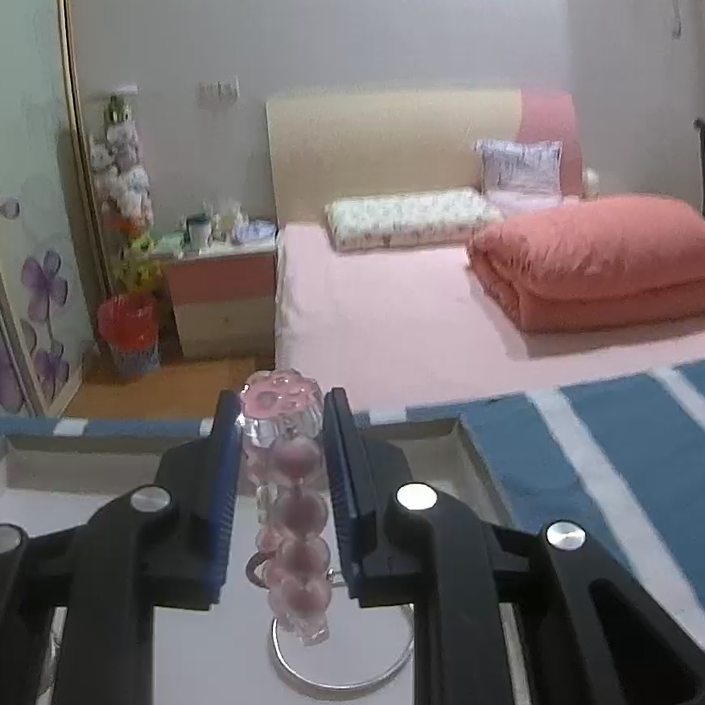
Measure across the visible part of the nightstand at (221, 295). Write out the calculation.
Real span ≈ 48.4 cm
Edges: (218, 243), (225, 355)
Apparent span = √((225 − 218)² + (355 − 243)²) = 112 px
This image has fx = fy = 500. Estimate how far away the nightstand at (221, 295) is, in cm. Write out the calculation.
Depth = focal length × real span / apparent span = 500 × 48.4 / 112 = 216.1 cm
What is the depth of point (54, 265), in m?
1.863
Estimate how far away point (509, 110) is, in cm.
201.5
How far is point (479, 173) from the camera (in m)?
2.093
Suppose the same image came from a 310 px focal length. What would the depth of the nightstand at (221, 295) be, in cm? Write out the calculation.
Depth = focal length × real span / apparent span = 310 × 48.4 / 112 = 134.0 cm
